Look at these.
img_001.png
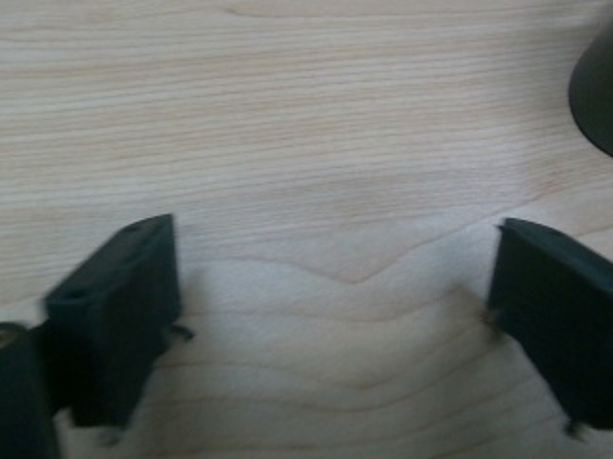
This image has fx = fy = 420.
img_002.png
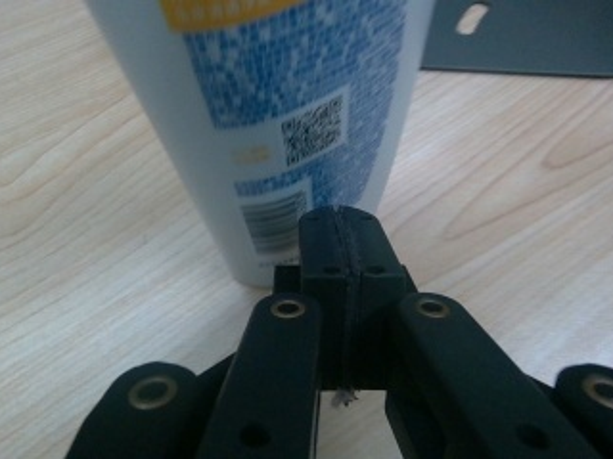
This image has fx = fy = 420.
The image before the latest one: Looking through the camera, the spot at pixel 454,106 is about 13.1 cm away.
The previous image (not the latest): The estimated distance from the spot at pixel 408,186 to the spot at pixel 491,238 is 2.5 cm.
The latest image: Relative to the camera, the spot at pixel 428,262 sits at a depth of 13.7 cm.
